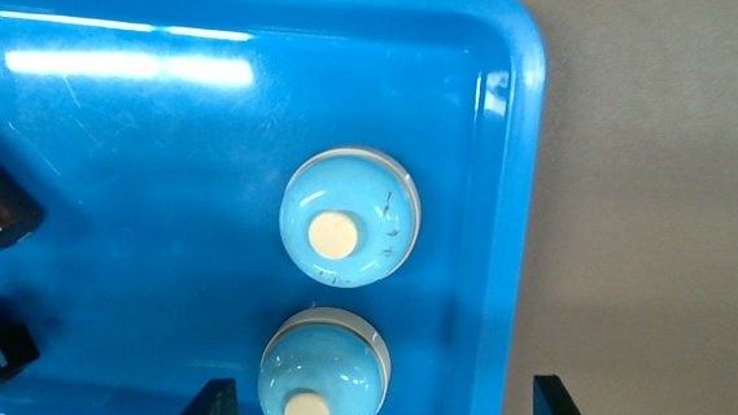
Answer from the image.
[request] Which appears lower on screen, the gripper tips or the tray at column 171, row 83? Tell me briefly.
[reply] In the photo, the gripper tips appear lower than the tray at column 171, row 83.
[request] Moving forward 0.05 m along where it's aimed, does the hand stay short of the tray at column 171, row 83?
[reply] Yes.
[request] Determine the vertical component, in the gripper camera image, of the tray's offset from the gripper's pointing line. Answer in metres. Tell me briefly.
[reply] Estimate: 0.107 m up.
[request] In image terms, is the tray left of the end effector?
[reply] Yes.
